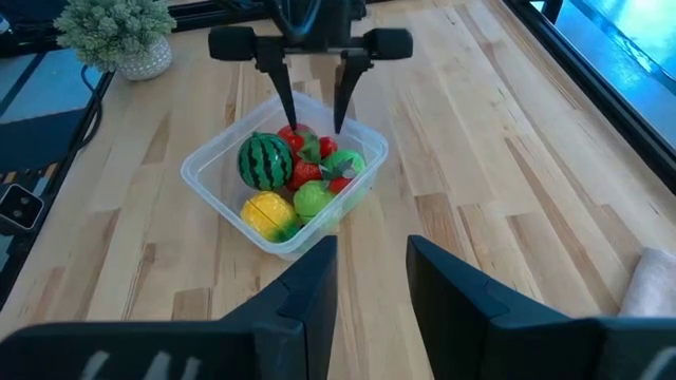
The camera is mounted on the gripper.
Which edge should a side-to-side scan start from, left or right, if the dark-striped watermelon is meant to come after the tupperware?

Right

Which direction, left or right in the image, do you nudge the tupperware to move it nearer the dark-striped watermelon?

Left

